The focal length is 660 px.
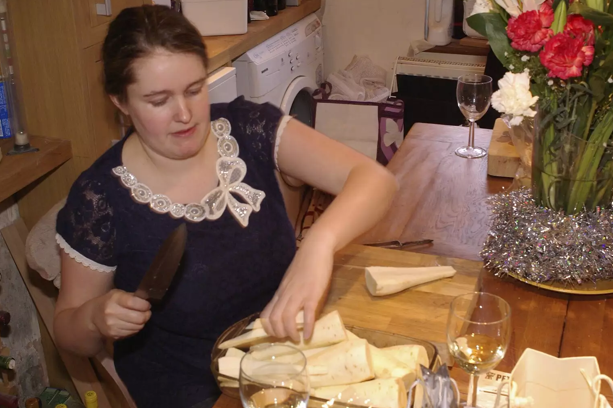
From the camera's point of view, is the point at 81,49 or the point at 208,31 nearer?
the point at 81,49

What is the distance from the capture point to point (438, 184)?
1726 mm

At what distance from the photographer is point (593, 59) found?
3.77 feet

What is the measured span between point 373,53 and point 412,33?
10.3 inches

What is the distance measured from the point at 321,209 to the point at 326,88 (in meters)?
0.91

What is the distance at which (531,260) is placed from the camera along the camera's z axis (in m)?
1.25

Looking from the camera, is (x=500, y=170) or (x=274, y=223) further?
(x=500, y=170)

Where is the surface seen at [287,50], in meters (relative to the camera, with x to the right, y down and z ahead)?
(-0.09, -0.75, 3.24)

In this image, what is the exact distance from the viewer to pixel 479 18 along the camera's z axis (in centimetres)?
130

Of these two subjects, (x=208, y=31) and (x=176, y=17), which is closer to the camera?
(x=176, y=17)

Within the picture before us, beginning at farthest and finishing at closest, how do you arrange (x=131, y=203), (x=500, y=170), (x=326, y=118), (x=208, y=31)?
(x=326, y=118) → (x=208, y=31) → (x=500, y=170) → (x=131, y=203)

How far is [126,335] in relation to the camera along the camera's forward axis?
3.73ft

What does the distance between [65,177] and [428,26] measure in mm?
2275

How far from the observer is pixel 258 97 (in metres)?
3.02

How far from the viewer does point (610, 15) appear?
1090 millimetres

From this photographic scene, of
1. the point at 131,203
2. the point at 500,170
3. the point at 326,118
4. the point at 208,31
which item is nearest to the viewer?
the point at 131,203

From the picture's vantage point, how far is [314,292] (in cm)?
104

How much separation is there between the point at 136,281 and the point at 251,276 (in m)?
0.24

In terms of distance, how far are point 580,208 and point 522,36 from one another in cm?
34

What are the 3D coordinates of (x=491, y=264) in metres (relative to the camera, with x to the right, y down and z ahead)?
(0.37, 0.12, 1.31)

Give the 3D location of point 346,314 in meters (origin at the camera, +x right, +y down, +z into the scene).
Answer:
(0.07, 0.19, 1.16)

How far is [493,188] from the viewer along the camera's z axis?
170 cm

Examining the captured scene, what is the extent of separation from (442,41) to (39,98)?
2.29 meters
